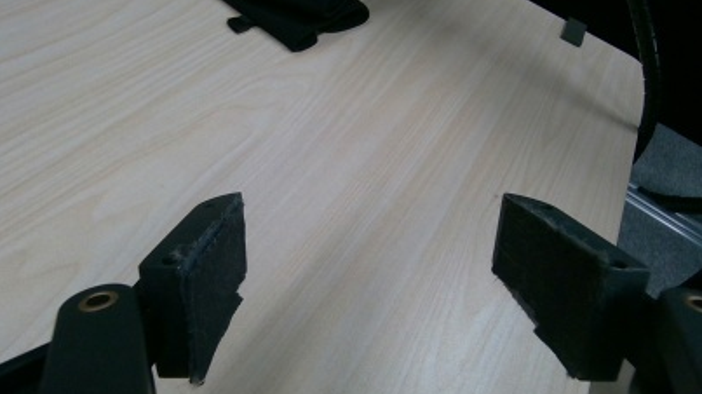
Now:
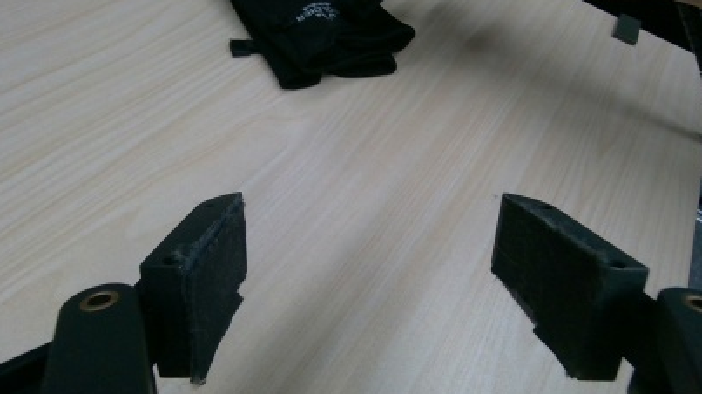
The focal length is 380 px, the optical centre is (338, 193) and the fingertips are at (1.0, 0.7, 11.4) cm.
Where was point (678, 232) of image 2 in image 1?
[608, 215]
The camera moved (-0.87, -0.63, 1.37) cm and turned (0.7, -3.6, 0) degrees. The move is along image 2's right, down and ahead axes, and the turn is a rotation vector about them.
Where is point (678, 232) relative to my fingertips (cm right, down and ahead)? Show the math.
In image 1: (608, 215)
Lens distortion: small
Without the rotation = (608, 215) rotated by (-0.7, 3.6, 0) degrees = (646, 221)
Disparity in x = 646 - 678 = -32 px
Pixels from centre = 646 - 338 = 308 px
Depth = (focal length * move right - pixels from centre * move ahead) / disparity = (380 * (-0.87) - 308 * 1.37) / (-32) = (-330.6 - 421.96) / (-32) = -752.56 / (-32) = 23.5 cm
Right of the camera: about 21.3 cm
Down from the camera: about 2.4 cm
Offset = (right, down, depth) - fingertips = (21.3, 2.4, 23.5) - (1.0, 0.7, 11.4) = (20.3, 1.7, 12.1) cm
Between the fingers? no
